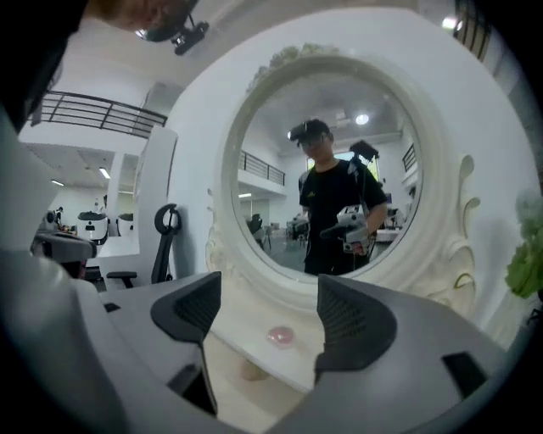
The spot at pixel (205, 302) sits 64 millimetres from the camera.
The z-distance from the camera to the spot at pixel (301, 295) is 206 millimetres.
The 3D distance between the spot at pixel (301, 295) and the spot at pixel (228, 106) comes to 662 millimetres.
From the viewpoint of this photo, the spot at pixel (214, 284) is 76 millimetres away.
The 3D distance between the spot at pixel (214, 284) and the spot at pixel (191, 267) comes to 715 millimetres.
